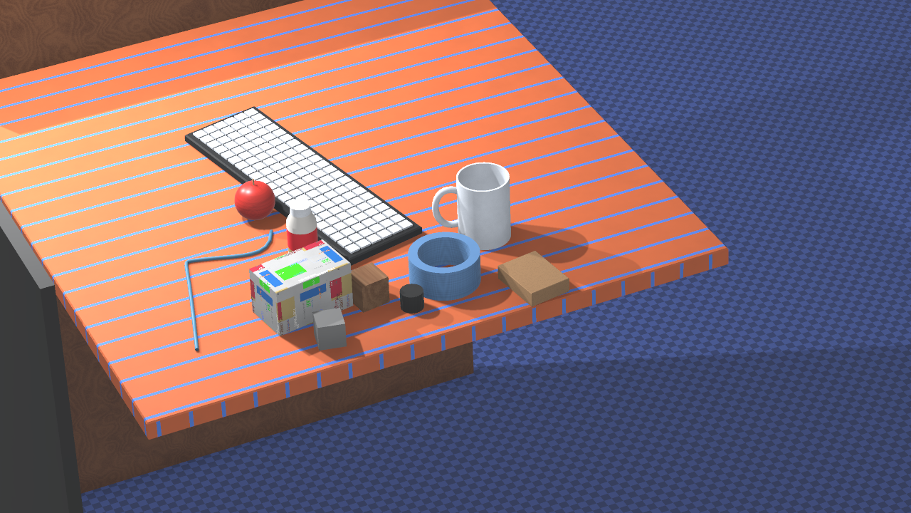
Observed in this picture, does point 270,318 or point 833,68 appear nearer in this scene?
point 270,318

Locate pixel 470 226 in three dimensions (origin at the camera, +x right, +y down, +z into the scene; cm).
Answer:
(2.1, -4.4, 468.1)

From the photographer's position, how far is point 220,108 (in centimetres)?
503.8

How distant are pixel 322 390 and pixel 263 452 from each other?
0.501ft

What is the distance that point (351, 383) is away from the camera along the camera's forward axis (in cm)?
577.5

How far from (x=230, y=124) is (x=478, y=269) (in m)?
0.567

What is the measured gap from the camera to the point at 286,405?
5.736 m

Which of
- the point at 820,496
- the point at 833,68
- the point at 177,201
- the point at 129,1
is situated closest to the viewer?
the point at 177,201

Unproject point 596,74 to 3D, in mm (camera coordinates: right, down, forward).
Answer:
(294, -378, 6721)

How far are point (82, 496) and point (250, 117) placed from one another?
0.962 m

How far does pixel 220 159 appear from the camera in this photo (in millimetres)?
4893

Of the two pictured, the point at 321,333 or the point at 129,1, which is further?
the point at 129,1

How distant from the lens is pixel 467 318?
14.961 ft

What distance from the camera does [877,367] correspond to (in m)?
5.864

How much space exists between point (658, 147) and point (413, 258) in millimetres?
1953

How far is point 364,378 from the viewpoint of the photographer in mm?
5782

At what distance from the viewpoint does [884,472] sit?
221.06 inches

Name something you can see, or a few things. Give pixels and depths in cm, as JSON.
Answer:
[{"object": "mug", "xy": [480, 204], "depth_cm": 465.2}]
